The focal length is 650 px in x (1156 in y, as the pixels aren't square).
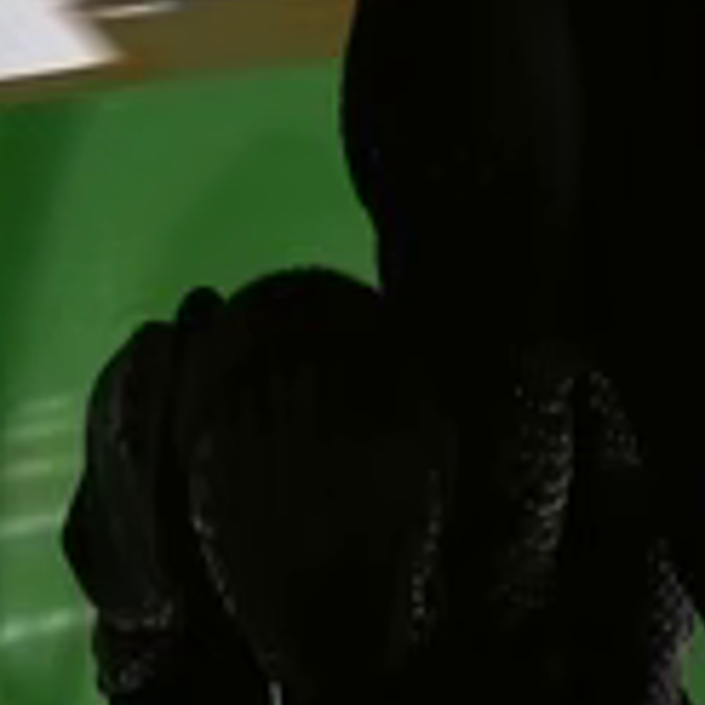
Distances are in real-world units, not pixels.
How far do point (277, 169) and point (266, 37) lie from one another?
3.182 ft

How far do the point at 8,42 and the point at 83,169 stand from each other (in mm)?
1040

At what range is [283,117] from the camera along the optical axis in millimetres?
1325

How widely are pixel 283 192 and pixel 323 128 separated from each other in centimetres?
10.8

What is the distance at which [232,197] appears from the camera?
132.4 centimetres

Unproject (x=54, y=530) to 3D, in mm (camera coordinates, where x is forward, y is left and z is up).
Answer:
(1314, 573, -196)

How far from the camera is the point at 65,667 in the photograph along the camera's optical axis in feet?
4.351

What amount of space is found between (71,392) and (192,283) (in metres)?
0.254

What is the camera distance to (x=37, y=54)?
1.105 ft

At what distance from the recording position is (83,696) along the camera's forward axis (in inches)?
52.41

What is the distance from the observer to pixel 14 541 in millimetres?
1306

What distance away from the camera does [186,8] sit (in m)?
0.312

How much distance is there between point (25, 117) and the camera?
4.203 ft

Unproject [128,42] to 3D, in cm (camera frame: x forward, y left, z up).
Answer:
(34.4, 11.1, 8.7)

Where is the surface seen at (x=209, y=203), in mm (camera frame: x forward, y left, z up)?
(1320, 275, 162)

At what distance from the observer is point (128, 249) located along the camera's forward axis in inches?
51.56

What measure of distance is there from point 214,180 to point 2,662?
667 mm
